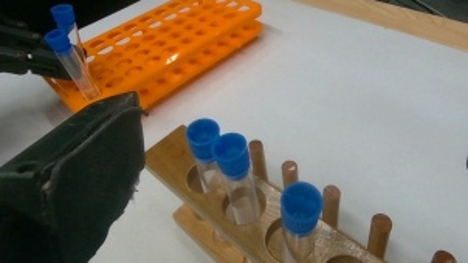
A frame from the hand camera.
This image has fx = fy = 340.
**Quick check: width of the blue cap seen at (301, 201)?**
1.5 centimeters.

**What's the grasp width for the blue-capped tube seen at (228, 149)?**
1.4 centimeters.

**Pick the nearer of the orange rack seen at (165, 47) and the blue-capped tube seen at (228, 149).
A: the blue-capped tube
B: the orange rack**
A: the blue-capped tube

